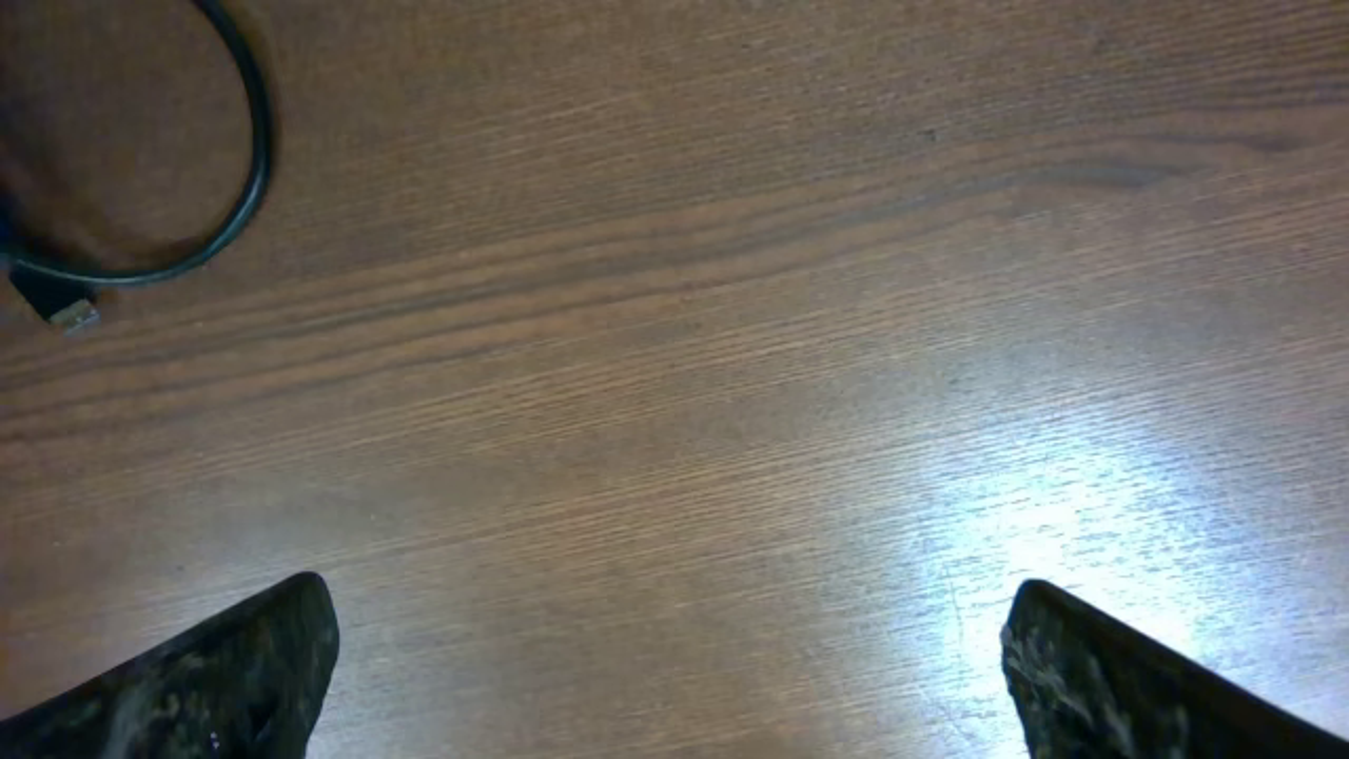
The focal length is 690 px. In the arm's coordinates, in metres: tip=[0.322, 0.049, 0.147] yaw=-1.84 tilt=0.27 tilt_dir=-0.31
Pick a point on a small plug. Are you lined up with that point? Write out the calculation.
Small plug: at (57, 298)
Where the gripper would land: (665, 402)
Offset right in the image ≈ -0.219 m
Offset up in the image ≈ 0.036 m
Image right, in the arm's axes = (cos(yaw), sin(yaw)) = (cos(-1.84), sin(-1.84)) = (-0.266, -0.964)
Image up, in the arm's axes = (-sin(yaw), cos(yaw)) = (0.964, -0.266)
Move = offset right × image right + offset up × image up = -0.219 × (-0.266, -0.964) + 0.036 × (0.964, -0.266) = (0.093, 0.202) m
New position = tip + move = (0.322, 0.049) + (0.093, 0.202) = (0.415, 0.251) m
Length of the move = √(0.093² + 0.202²) = 0.222 m
Lined up (within 0.02 m)? 0.222 ≥ 0.02, so no
